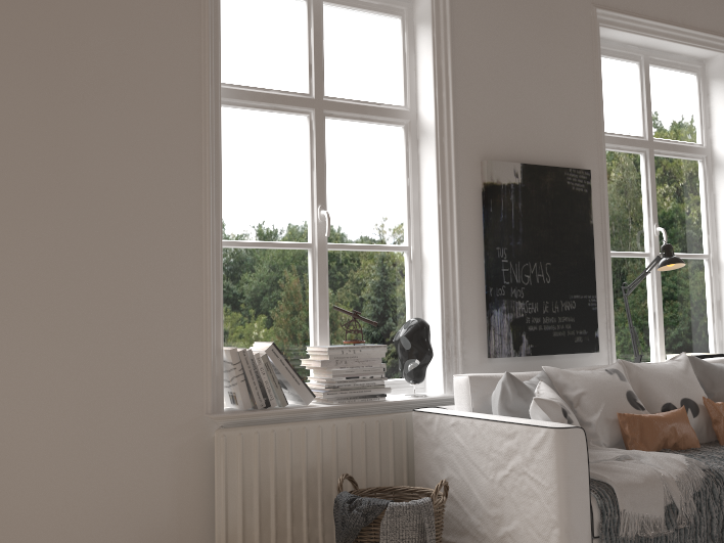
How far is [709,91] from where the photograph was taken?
5.41m

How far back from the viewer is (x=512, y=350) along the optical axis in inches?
165

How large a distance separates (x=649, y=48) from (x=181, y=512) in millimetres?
3654

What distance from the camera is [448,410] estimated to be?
3593 millimetres

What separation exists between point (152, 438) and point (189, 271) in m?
0.62

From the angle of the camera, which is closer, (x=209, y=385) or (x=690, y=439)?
(x=209, y=385)

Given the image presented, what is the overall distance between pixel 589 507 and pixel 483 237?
58.0 inches

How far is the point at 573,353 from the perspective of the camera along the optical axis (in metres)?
4.39

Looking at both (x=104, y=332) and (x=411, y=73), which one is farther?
(x=411, y=73)

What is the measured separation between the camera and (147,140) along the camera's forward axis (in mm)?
3341

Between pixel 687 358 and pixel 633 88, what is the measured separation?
169 centimetres

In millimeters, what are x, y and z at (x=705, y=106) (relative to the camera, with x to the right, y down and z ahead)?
(2052, -985, 5403)

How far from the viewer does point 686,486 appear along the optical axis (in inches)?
130

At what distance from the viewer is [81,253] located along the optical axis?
319cm

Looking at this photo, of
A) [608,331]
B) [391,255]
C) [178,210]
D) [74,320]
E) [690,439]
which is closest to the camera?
[74,320]

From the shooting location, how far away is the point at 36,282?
3102 millimetres

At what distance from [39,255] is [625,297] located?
305cm

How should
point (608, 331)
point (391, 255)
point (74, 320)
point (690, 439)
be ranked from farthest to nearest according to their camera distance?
point (608, 331), point (391, 255), point (690, 439), point (74, 320)

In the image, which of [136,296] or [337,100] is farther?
[337,100]

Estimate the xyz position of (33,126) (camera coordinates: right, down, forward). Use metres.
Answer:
(-1.14, -0.50, 3.12)

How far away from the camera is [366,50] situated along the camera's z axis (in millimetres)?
4149

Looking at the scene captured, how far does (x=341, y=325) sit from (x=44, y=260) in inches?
49.3

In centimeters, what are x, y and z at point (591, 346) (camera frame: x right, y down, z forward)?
(112, 36, 446)
